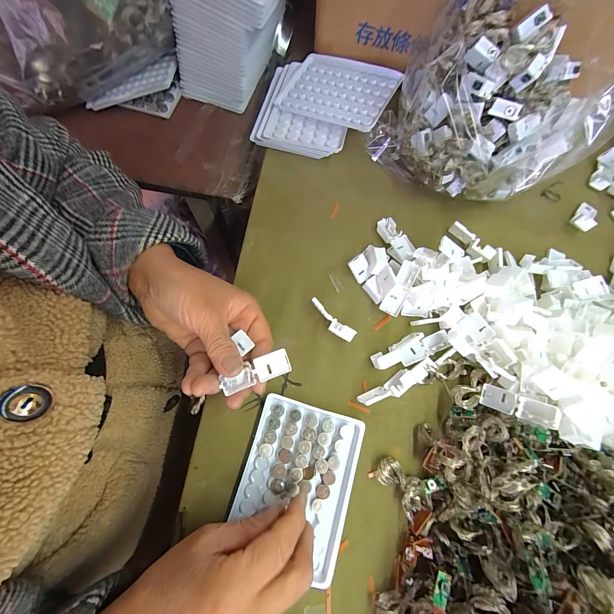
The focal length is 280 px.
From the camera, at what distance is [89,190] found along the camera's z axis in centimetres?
27.6

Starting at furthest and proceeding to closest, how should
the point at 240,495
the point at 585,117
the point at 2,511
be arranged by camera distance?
the point at 585,117, the point at 240,495, the point at 2,511

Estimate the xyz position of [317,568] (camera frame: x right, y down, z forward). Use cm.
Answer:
(0.8, 21.3, 23.1)

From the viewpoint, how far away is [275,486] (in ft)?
0.798

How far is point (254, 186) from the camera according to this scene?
380mm

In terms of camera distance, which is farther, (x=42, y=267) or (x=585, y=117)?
(x=585, y=117)

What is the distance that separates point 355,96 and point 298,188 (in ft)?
0.393

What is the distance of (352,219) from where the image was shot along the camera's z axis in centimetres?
32.8

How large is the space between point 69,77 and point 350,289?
41.7cm

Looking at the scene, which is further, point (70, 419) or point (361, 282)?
point (361, 282)

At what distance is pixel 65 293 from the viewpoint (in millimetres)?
209

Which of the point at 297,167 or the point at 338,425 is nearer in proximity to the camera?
the point at 338,425

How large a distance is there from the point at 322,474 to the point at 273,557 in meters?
0.081

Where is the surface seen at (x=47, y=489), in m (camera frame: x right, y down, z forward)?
(-0.148, 0.104, 0.161)

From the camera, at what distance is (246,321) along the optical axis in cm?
24.8

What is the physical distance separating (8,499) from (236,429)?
0.145m

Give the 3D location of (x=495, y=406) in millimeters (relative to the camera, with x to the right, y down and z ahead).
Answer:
(167, 88, 250)

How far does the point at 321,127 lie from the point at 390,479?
374 millimetres

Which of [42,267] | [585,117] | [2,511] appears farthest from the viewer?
[585,117]

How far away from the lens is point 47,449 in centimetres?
16.5

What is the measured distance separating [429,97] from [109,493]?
1.640ft

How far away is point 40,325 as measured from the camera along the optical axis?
0.190 meters

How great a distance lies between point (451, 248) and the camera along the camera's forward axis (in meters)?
0.280
